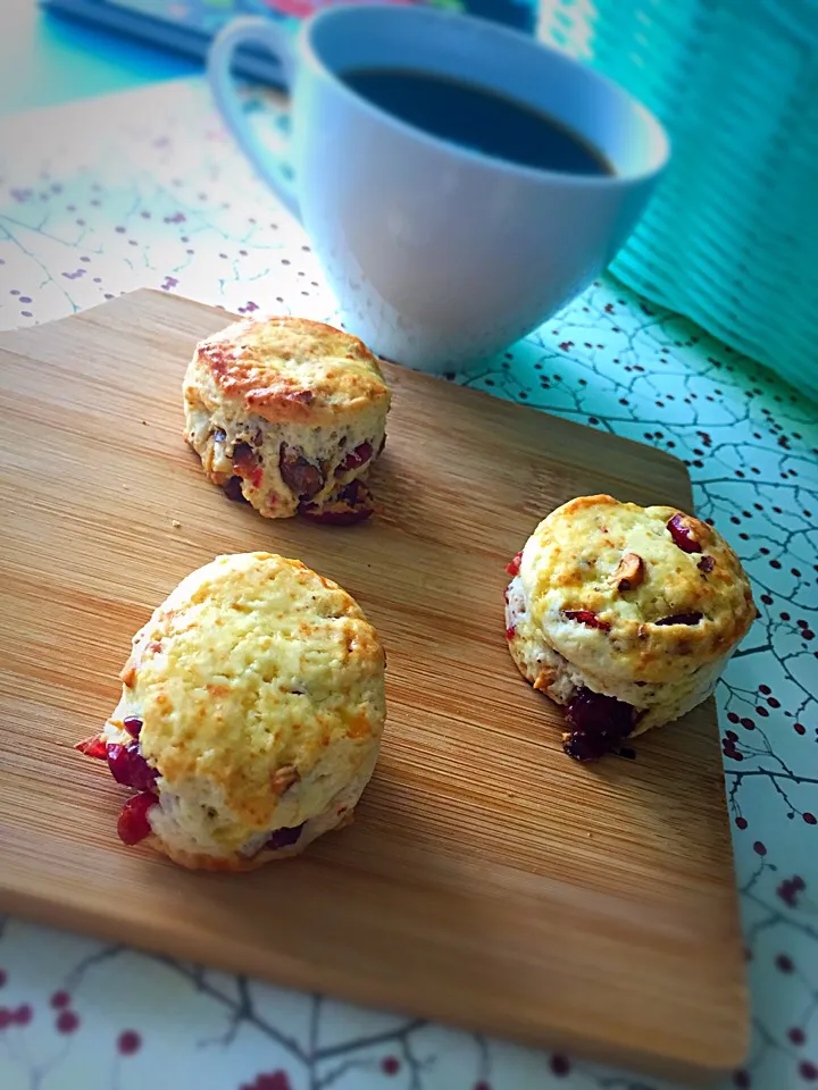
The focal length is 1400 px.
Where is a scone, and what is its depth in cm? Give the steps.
Position in the image: (245, 714)
Edge pixels: (180, 862), (309, 569)
Apparent size = √((309 − 180)² + (862 − 569)²) = 320 px
Actual size ≈ 6.1 cm
Depth = focal length × actual size ÷ apparent size = 1400 × 6.1 ÷ 320 = 26.7 cm
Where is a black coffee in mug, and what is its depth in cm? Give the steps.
Position in the image: (478, 118)
Edge pixels: (342, 73), (612, 168)
Apparent size = √((612 − 342)² + (168 − 73)²) = 286 px
Actual size ≈ 7.4 cm
Depth = focal length × actual size ÷ apparent size = 1400 × 7.4 ÷ 286 = 36.2 cm
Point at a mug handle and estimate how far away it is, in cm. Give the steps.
Position in the image: (234, 103)
Edge pixels: (239, 19), (295, 217)
Apparent size = √((295 − 239)² + (217 − 19)²) = 206 px
Actual size ≈ 5.1 cm
Depth = focal length × actual size ÷ apparent size = 1400 × 5.1 ÷ 206 = 34.7 cm
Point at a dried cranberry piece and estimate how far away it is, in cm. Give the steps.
Position in the image: (597, 724)
Edge pixels: (568, 755), (619, 701)
Apparent size = √((619 − 568)² + (755 − 701)²) = 74 px
Actual size ≈ 1.6 cm
Depth = focal length × actual size ÷ apparent size = 1400 × 1.6 ÷ 74 = 30.3 cm
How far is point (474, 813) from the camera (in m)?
0.28
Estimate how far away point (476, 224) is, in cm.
33.4
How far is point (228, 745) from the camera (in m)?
0.26
